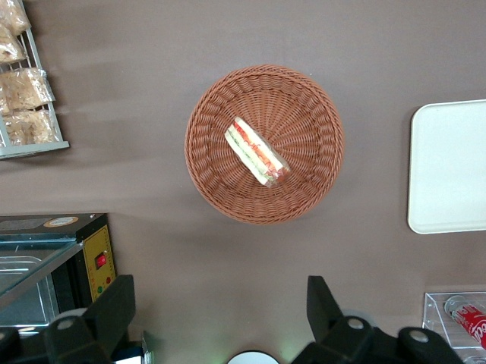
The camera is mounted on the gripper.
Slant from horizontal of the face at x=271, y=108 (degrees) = 3
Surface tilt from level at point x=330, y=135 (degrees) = 63
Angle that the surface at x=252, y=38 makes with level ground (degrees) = 0
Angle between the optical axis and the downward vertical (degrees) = 12
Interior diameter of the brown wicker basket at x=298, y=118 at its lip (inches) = 10.8
